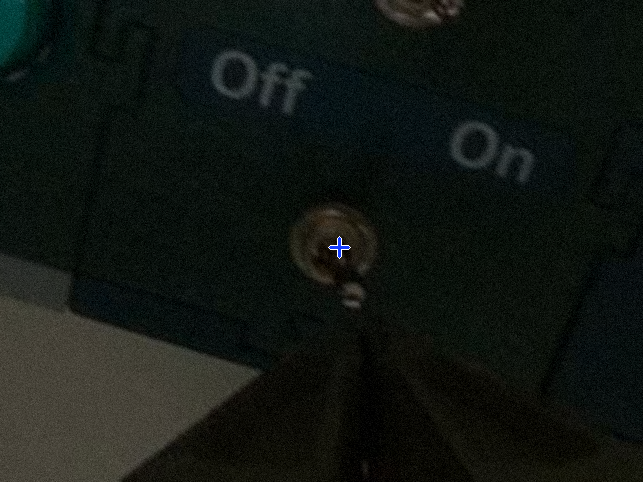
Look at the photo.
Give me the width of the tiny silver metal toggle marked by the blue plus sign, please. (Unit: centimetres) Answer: About 1.7 centimeters, judging by the image.
